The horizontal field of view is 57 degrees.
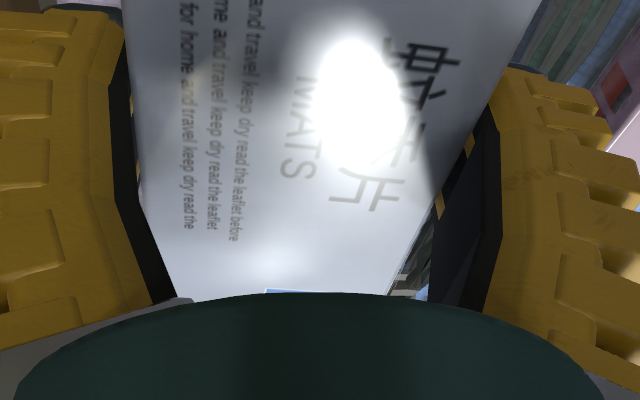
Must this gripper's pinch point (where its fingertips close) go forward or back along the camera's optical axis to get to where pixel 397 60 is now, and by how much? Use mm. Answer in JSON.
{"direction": "back", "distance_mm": 23}

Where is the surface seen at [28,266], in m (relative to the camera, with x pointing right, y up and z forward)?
(-0.032, -0.007, 0.064)

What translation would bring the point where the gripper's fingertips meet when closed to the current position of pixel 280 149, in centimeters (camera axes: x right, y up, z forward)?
(-0.3, -0.5, -0.7)

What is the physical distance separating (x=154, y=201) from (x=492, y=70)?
7.1 centimetres

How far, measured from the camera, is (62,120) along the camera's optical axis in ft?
0.27

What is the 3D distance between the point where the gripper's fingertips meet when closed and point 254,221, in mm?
24

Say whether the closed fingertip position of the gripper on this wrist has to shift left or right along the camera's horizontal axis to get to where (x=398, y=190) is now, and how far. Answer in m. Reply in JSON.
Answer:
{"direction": "right", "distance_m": 0.020}

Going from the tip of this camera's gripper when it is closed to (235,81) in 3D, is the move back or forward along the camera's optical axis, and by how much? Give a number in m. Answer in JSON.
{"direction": "back", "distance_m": 0.021}

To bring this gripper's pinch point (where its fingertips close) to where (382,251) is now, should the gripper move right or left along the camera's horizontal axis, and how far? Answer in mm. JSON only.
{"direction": "right", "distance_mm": 19}

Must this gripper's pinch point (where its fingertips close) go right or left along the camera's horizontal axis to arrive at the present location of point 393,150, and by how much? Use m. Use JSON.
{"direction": "right", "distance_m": 0.018}

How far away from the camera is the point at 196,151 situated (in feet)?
0.36

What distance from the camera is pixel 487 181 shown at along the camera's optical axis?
9.2 cm

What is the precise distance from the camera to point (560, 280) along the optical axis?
7.7 cm

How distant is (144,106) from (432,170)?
0.06m

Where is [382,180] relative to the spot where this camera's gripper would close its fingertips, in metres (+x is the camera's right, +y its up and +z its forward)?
(0.016, -0.010, 0.000)

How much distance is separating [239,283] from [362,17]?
3.26 inches

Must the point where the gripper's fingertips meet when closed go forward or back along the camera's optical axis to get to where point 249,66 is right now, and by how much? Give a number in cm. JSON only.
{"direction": "back", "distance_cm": 2.3}

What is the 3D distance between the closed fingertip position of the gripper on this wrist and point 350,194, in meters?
0.02

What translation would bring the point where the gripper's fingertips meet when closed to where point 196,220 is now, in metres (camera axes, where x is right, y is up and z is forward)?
(-0.023, -0.019, 0.010)

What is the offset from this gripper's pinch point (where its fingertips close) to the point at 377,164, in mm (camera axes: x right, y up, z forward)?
(15, -8, -4)
